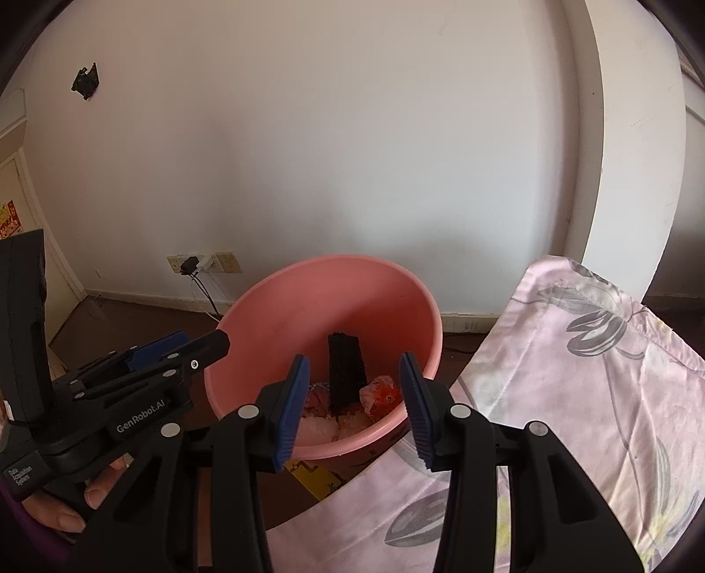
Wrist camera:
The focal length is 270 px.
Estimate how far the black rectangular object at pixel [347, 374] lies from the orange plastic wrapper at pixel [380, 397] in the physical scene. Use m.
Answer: approximately 0.057 m
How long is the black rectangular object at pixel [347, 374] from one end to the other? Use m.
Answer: approximately 0.098 m
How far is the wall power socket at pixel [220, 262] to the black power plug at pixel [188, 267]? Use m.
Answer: approximately 0.128 m
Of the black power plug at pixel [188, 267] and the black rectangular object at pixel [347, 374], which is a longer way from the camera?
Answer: the black power plug
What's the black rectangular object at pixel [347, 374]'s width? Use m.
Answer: approximately 0.048 m
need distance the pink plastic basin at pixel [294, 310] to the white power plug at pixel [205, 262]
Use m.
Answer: approximately 0.712 m
